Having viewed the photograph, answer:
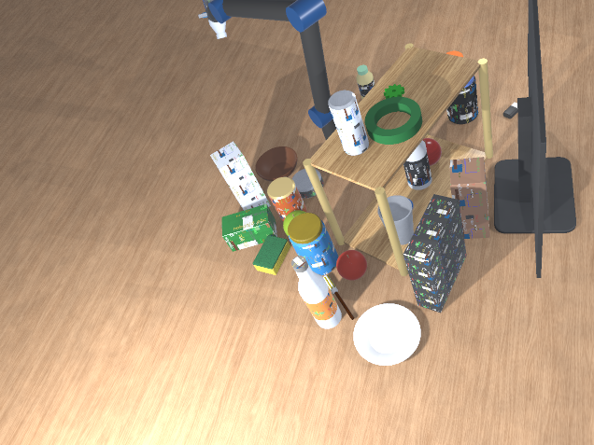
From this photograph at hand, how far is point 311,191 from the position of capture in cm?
151.0

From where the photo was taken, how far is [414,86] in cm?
122.9

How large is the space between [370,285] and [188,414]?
49.8cm

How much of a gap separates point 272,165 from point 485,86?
64.0 centimetres

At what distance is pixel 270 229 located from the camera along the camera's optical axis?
56.97 inches

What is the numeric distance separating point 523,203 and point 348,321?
0.485 m

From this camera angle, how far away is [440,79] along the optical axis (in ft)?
3.990

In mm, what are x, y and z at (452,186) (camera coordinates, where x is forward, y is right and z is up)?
(1168, 320, 75)

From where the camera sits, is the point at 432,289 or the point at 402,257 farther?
the point at 402,257

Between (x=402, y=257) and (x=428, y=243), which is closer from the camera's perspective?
(x=428, y=243)

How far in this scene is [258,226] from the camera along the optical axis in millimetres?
1431

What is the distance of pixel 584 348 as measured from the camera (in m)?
1.084

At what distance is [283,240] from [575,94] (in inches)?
33.23

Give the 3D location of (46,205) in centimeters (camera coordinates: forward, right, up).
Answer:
(186.5, -82.3, 5.5)

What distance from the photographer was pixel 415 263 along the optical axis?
3.596ft

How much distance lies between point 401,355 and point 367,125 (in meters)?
0.480

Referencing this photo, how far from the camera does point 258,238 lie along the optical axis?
57.78 inches

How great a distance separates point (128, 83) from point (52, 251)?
77.5 centimetres

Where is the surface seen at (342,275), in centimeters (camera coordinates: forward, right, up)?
(130.6, 10.4, -12.2)

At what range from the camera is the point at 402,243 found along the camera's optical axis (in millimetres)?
1337
